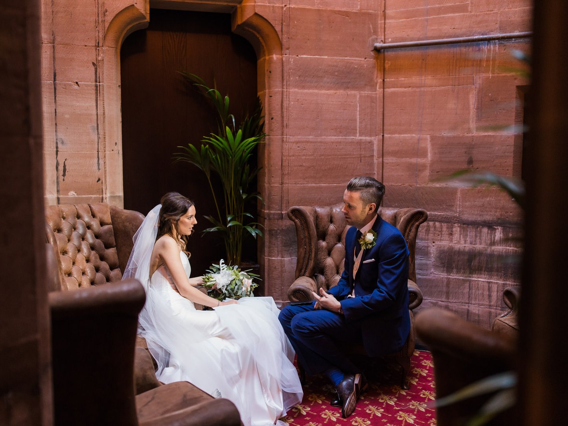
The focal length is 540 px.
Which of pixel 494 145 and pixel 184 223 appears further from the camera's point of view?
pixel 494 145

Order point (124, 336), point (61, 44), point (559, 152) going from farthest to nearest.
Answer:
point (61, 44) → point (124, 336) → point (559, 152)

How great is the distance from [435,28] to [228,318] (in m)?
3.24

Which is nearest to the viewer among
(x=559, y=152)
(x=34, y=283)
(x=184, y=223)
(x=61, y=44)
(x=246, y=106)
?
(x=559, y=152)

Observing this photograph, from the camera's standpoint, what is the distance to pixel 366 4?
16.3 feet

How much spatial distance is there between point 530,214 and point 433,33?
4.52 metres

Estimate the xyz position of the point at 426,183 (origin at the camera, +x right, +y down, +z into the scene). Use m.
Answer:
(1.30, -0.27, 4.93)

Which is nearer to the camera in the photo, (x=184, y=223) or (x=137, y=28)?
(x=184, y=223)

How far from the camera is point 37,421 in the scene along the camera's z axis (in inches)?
44.8

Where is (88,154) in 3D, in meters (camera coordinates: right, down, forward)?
(-1.65, -0.50, 4.58)

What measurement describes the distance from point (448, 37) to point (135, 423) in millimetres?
4387

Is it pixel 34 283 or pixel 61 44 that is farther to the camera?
pixel 61 44

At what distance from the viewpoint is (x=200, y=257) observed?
17.5 feet

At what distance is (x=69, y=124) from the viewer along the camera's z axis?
452cm

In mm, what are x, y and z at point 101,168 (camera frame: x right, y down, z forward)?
(-1550, -376, 4630)

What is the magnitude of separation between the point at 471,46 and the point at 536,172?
444 cm

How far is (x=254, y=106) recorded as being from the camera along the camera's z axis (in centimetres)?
523

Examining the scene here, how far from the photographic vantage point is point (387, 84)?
5.04 meters

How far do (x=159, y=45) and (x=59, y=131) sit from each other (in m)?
1.22

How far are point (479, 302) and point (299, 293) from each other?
1.89 m

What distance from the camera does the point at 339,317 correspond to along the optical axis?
11.7ft

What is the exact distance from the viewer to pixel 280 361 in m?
3.39

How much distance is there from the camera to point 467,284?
192 inches
